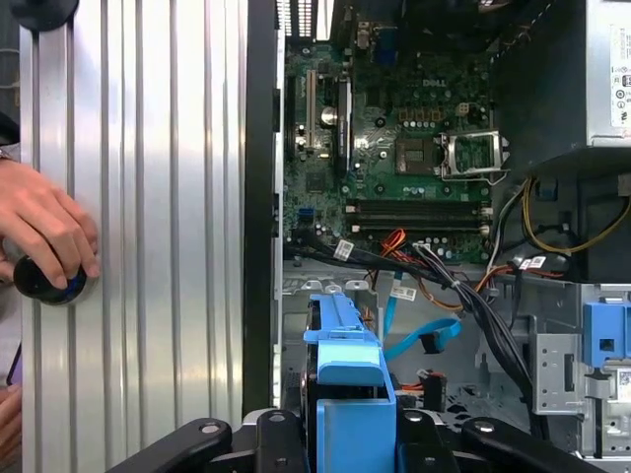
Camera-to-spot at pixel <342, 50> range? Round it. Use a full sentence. The spot at pixel <342, 50> appears at a camera distance of 44 cm.
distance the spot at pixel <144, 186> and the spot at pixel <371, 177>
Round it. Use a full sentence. The vector from the spot at pixel <144, 186> to the spot at pixel <371, 177> has a length of 26 cm.
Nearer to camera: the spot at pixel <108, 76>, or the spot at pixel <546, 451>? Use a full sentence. Of the spot at pixel <108, 76> and the spot at pixel <546, 451>, the shallower in depth is the spot at pixel <546, 451>.
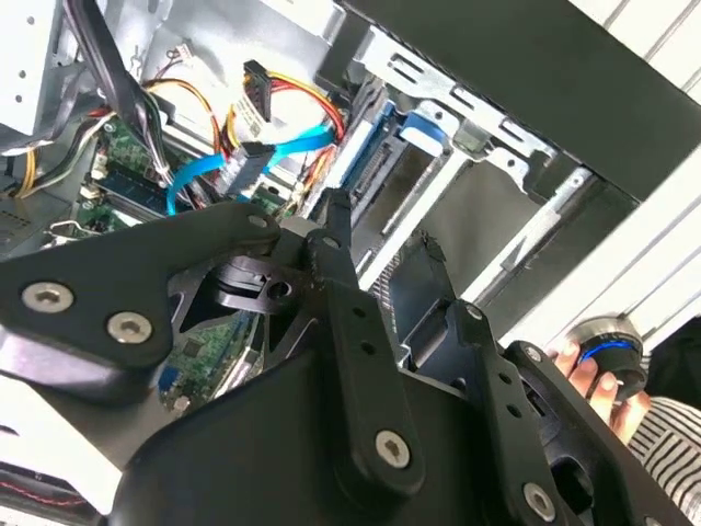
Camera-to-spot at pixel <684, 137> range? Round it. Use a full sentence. The spot at pixel <684, 137> appears at a camera distance of 15 cm.
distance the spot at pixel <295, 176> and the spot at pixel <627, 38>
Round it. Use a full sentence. The vector from the spot at pixel <295, 176> to the spot at pixel <627, 38> has a length of 25 cm.
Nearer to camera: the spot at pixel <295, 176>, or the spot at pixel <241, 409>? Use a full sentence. Of the spot at pixel <295, 176> and the spot at pixel <241, 409>, the shallower in depth is the spot at pixel <241, 409>.
